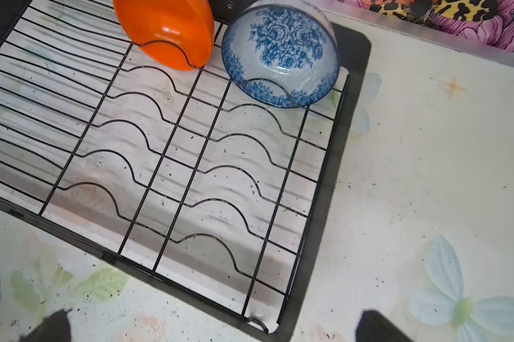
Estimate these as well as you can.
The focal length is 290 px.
Q: What advance is still needed to bring the fingertips level with the blue floral bowl at (279,52) in cm?
A: around 28.5 centimetres
Q: The blue floral bowl at (279,52) is on the left or the right of the end effector?
A: right
Q: Is the separation between the orange bowl at (162,15) and the tool tip below 20 centimetres?
A: no
Q: What's the vertical misalignment between the gripper heading and the blue floral bowl at (279,52), seen in the wrist cam in cm?
A: up: 4.1 centimetres
